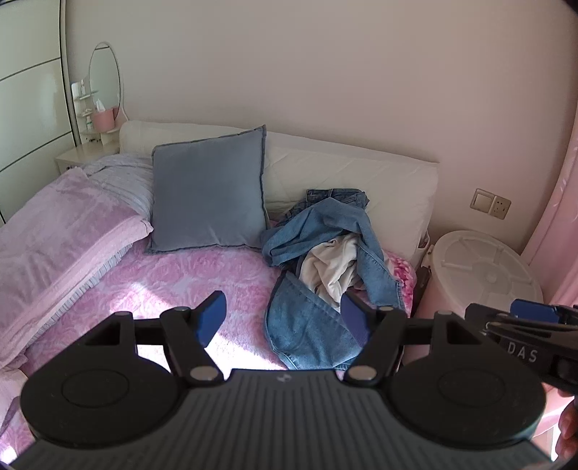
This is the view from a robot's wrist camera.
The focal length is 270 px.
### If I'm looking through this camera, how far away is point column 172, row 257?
about 0.797 metres

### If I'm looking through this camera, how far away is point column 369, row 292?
about 0.616 metres

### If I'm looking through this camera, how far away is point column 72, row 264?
about 0.563 metres

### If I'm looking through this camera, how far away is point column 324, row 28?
about 0.721 metres

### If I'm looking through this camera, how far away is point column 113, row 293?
about 0.662 metres

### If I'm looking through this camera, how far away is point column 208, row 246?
about 0.823 metres

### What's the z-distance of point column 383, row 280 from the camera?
about 0.629 metres

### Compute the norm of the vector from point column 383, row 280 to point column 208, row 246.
about 0.525 metres

